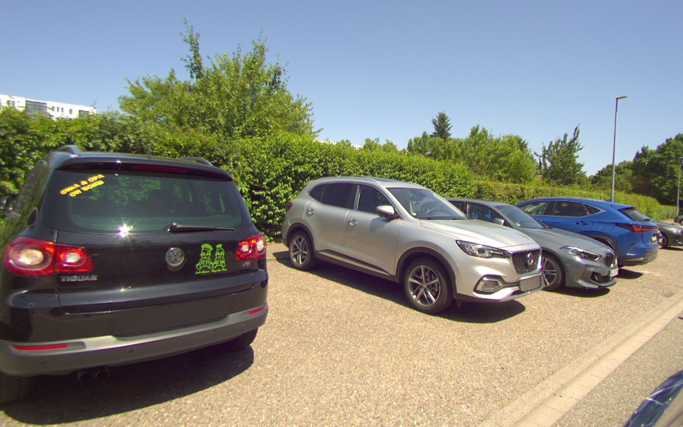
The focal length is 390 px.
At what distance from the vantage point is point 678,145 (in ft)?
221

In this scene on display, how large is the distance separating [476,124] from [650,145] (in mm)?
75247

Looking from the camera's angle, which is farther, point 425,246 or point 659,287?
point 659,287

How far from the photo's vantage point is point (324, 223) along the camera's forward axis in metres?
6.44

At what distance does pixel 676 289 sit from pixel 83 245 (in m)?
9.44

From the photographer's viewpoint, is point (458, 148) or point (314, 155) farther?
point (458, 148)

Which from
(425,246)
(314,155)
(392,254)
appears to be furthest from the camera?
(314,155)

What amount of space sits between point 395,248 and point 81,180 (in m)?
3.76

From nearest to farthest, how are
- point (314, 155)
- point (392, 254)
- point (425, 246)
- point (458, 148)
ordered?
point (425, 246) < point (392, 254) < point (314, 155) < point (458, 148)

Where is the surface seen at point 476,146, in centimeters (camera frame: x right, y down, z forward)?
(637, -306, 1823)

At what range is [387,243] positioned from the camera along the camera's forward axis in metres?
5.43

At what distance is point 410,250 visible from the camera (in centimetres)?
512

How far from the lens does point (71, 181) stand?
236 centimetres

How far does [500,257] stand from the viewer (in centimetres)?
450

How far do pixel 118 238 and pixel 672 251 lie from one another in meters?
17.2

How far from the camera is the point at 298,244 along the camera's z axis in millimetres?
7024

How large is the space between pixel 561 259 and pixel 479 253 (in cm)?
284

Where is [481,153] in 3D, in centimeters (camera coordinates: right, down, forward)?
(627, -259, 1724)

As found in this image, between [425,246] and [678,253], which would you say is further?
[678,253]

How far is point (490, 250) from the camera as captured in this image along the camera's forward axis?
4572 millimetres

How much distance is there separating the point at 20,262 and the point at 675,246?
19.9m

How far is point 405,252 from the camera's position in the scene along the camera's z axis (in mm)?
5152

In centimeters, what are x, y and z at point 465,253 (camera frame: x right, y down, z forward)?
(146, 45, 458)
